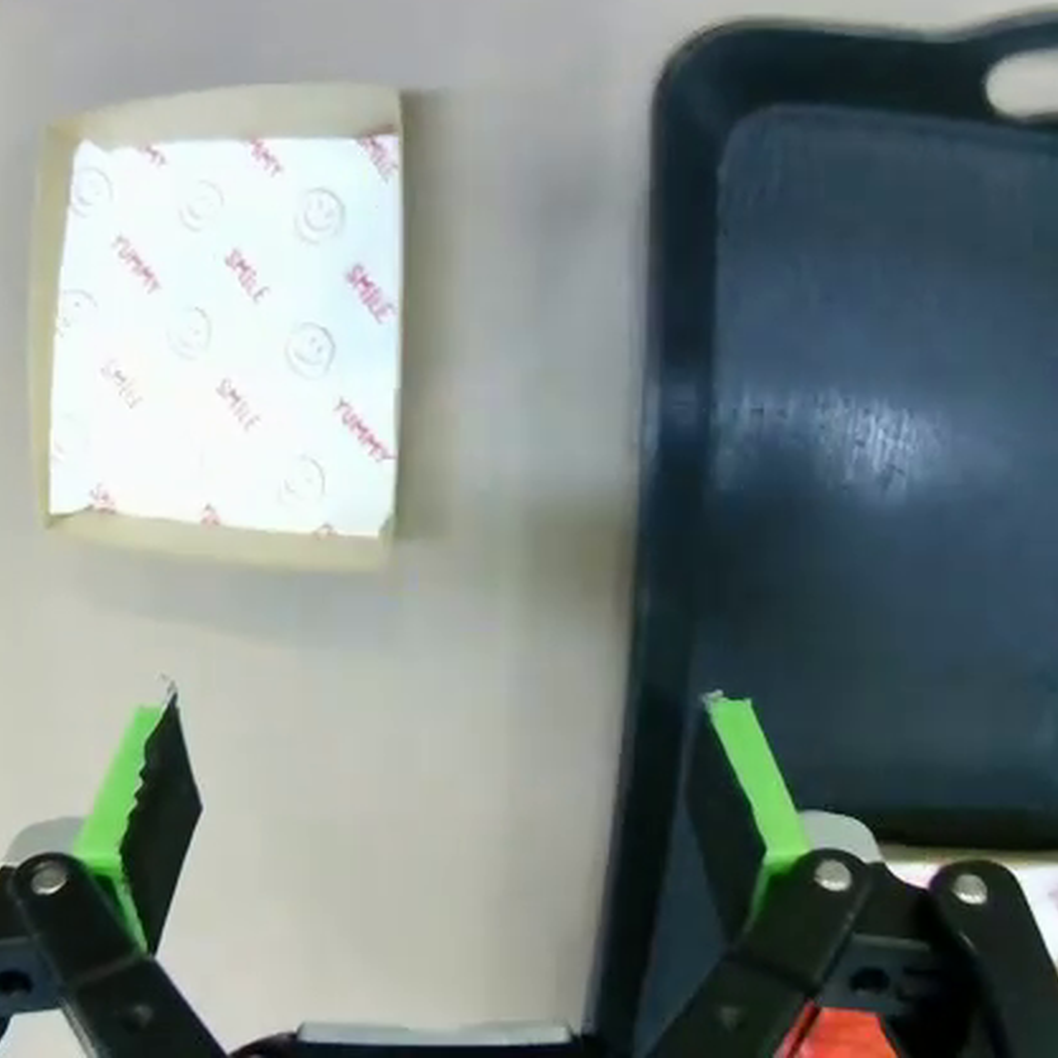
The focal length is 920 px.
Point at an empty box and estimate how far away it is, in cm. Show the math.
Position in the image: (227, 326)
Endpoints: (210, 556), (222, 89)
Size in the image = sqrt((222 - 210)^2 + (556 - 89)^2) = 467 px
Actual size: about 15.2 cm
Depth = focal length * actual size / size in the image = 920 * 15.2 / 467 = 29.9 cm
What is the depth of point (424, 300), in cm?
28.0
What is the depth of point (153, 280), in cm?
30.3
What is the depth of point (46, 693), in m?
0.35
